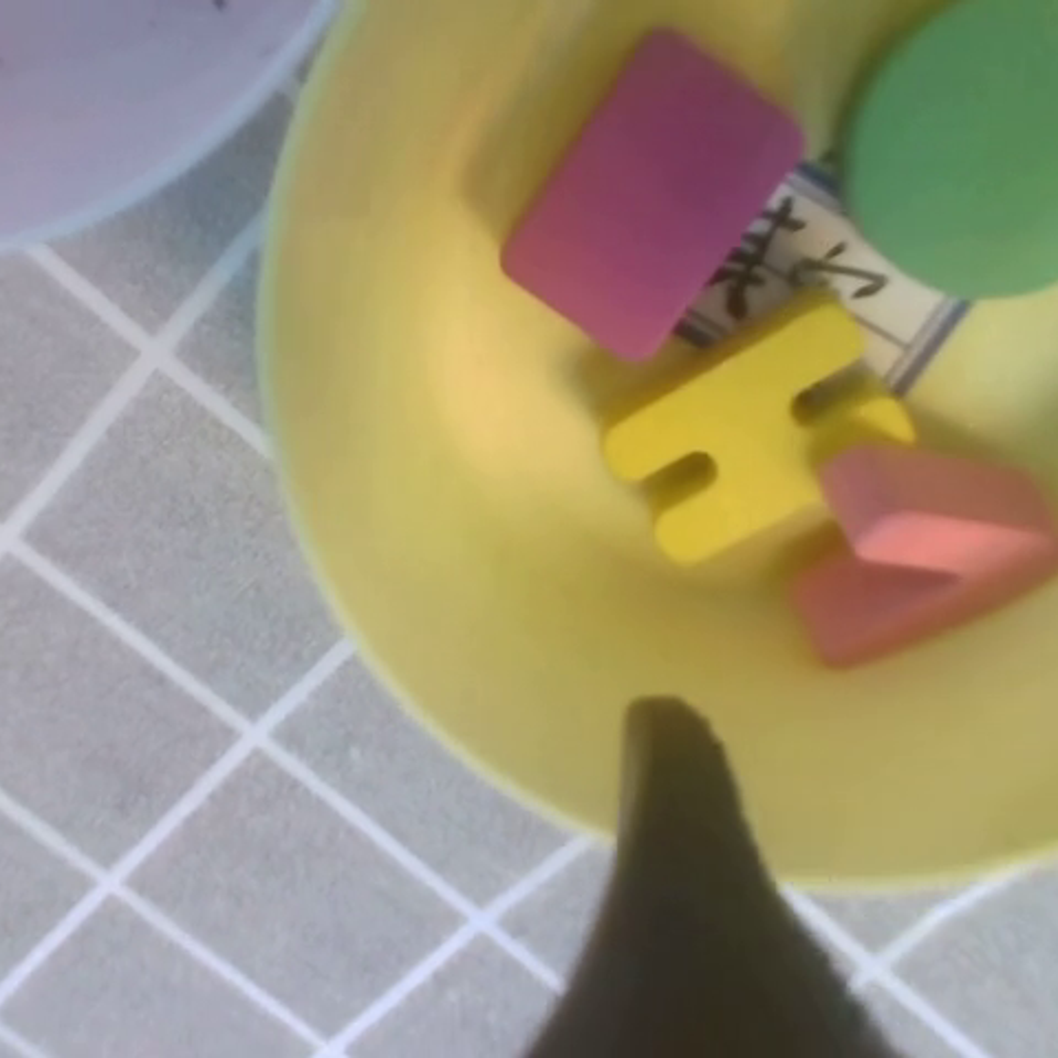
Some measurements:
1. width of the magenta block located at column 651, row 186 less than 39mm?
Yes
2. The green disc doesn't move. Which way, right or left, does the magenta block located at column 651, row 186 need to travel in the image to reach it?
Right
